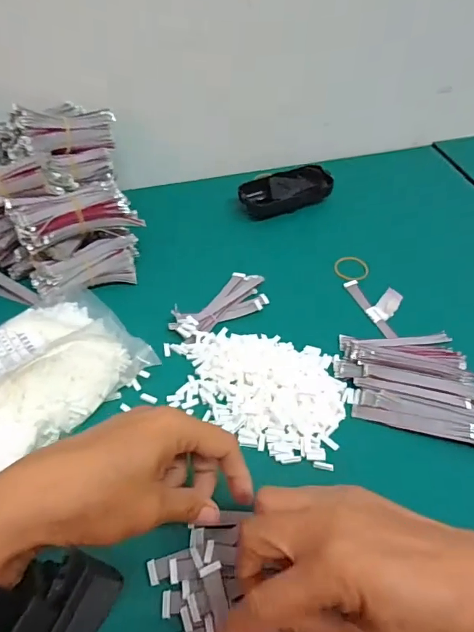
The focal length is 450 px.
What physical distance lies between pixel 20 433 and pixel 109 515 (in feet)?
0.44

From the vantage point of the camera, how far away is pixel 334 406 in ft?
1.14

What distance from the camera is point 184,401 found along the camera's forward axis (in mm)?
364

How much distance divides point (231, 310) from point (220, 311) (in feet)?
0.04

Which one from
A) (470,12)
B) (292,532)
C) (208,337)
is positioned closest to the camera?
(292,532)

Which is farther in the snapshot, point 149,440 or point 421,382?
point 421,382

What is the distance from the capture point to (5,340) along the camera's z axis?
365 millimetres

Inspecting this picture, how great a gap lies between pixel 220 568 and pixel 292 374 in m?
0.15

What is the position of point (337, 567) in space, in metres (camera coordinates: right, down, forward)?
(0.045, 0.113, 0.203)

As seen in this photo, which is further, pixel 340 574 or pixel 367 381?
pixel 367 381

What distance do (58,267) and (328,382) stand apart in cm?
26.9

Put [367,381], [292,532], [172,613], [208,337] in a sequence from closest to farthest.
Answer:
[292,532] < [172,613] < [367,381] < [208,337]

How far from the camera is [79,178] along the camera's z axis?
44.6cm

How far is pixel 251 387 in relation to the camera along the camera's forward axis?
36.1 centimetres

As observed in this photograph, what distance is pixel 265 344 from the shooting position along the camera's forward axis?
38.7 centimetres

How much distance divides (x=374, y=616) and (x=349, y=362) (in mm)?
200

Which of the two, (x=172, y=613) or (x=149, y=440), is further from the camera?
(x=172, y=613)

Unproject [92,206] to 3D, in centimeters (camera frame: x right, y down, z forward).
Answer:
(-13.2, -10.0, 41.2)

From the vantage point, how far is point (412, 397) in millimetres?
353

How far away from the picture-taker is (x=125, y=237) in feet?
1.48

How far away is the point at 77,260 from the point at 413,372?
1.047 feet

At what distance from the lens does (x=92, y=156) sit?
0.46 metres

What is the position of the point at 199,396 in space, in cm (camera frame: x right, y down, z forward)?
(-3.1, 6.5, 36.7)
